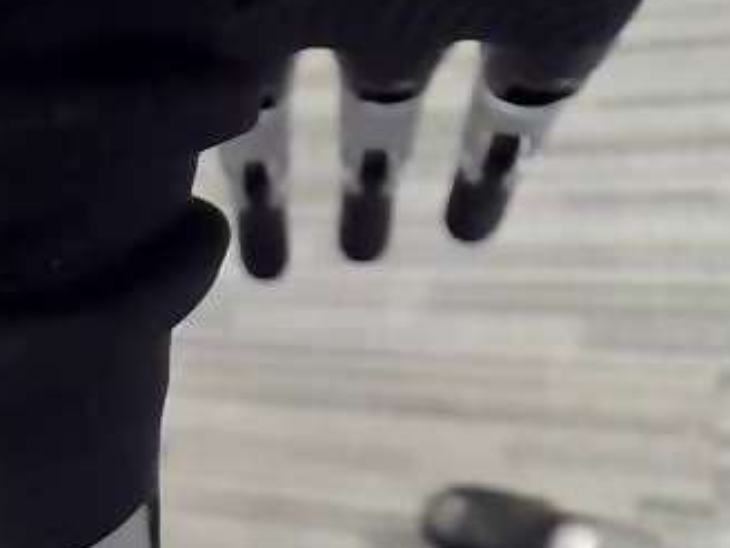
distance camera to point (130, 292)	6 cm
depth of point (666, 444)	54 cm
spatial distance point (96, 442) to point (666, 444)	55 cm
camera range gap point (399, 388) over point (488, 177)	43 cm
